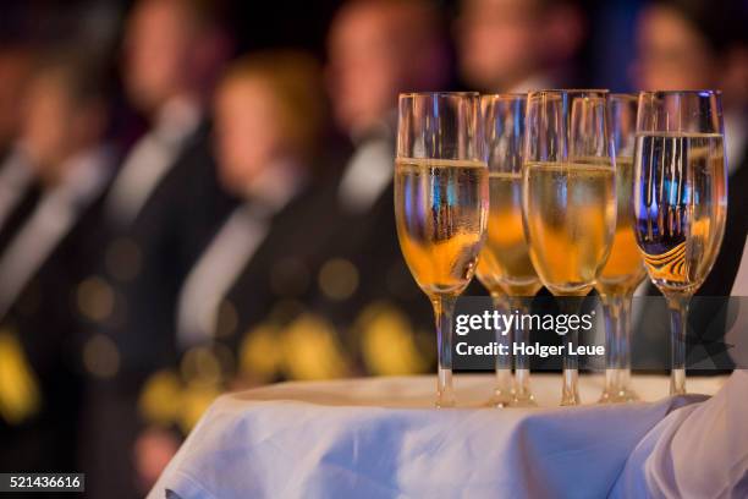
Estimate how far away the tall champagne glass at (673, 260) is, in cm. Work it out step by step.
Edge pixels: (679, 91), (679, 394)
Actual span: about 22.1 cm
Span in the image = 394 - 91 = 303 px
Focal length: about 2560 px
Distance = focal length * actual span / span in the image = 2560 * 22.1 / 303 = 186.7 cm
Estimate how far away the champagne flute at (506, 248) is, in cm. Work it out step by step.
Edge pixels: (494, 93), (520, 405)
Actual span: about 25.6 cm
Span in the image = sqrt((520 - 494)^2 + (405 - 93)^2) = 313 px
Distance = focal length * actual span / span in the image = 2560 * 25.6 / 313 = 209.4 cm
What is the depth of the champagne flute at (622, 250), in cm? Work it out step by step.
Edge pixels: (634, 95), (613, 402)
Actual span: about 25.3 cm
Span in the image = sqrt((634 - 613)^2 + (402 - 95)^2) = 308 px
Distance = focal length * actual span / span in the image = 2560 * 25.3 / 308 = 210.3 cm
